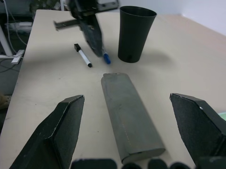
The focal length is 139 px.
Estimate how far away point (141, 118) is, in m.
0.185
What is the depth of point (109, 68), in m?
0.308
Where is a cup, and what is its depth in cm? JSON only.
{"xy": [135, 33], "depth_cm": 28.5}
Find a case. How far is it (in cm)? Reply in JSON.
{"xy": [130, 116], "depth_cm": 18.7}
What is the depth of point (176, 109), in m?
0.094
